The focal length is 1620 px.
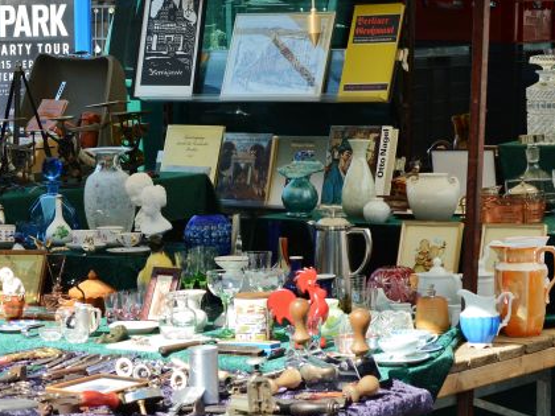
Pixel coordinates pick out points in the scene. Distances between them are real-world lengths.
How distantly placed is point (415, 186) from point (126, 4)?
13.4 feet

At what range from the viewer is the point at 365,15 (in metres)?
7.65

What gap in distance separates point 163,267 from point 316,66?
2.83 metres

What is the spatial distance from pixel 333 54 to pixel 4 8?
533 centimetres

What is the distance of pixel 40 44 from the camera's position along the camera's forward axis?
12407 mm

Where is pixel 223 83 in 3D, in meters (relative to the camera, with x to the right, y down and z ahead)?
(-0.26, -0.61, 7.94)

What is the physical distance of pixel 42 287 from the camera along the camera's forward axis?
17.7ft

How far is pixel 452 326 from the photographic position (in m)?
4.63

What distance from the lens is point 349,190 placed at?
557 centimetres

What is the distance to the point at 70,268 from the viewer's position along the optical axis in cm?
551

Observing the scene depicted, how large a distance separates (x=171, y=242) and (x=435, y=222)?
1.10m

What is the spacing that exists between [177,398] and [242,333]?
89cm

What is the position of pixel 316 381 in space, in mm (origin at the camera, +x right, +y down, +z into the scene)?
(94, 418, 3936)

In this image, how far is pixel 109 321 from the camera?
489 centimetres

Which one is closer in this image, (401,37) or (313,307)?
(313,307)

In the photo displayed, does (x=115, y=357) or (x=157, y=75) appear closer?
(x=115, y=357)

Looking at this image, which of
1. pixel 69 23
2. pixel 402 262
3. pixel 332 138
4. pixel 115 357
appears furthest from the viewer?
pixel 69 23

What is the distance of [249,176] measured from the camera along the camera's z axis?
7.76m

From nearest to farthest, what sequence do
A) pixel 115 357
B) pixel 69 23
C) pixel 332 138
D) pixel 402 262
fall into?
1. pixel 115 357
2. pixel 402 262
3. pixel 332 138
4. pixel 69 23

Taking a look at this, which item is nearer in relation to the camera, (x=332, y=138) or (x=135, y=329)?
(x=135, y=329)

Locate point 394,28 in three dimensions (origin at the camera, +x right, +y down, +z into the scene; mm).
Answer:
(541, -832, 7508)

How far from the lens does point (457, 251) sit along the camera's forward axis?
5.16 metres

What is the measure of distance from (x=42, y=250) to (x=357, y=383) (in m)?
1.92
